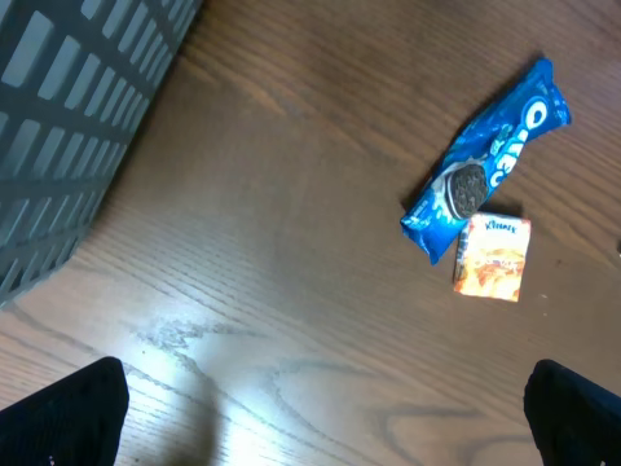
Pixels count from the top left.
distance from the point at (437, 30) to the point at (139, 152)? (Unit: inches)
about 10.9 in

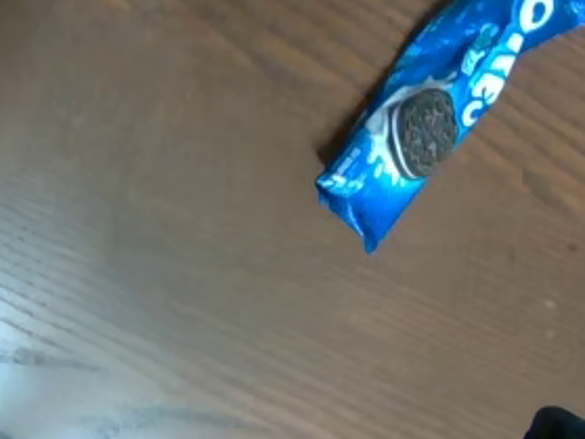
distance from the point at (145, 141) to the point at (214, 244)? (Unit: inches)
about 2.7 in

